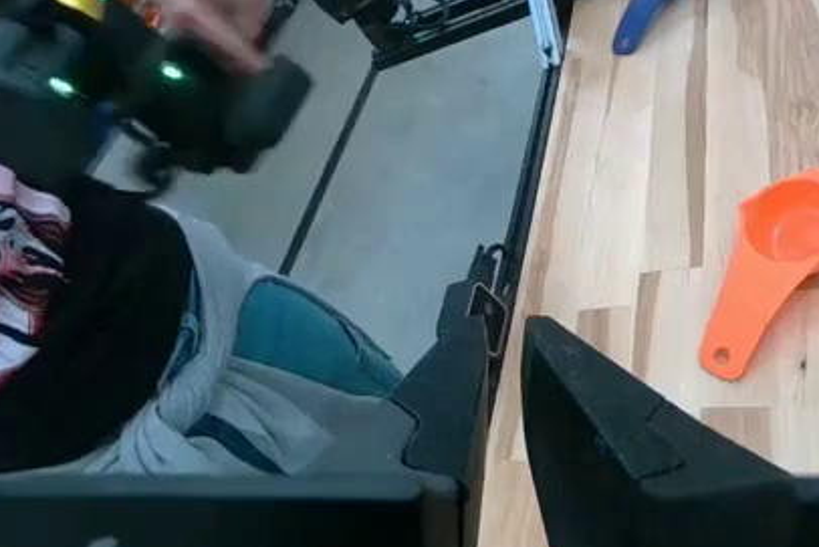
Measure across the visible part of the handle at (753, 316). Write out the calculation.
True span ≈ 7.5 cm
Edge pixels: (730, 381), (773, 261)
Apparent span = √((773 − 730)² + (381 − 261)²) = 127 px
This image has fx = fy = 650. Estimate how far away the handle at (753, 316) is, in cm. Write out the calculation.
Distance from the camera = focal length × true span ÷ apparent span = 650 × 7.5 ÷ 127 = 38.4 cm
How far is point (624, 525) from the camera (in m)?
0.06
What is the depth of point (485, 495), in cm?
42.4
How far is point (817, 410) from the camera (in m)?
0.35
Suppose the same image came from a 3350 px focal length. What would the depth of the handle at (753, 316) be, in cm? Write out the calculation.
Distance from the camera = focal length × true span ÷ apparent span = 3350 × 7.5 ÷ 127 = 197.8 cm
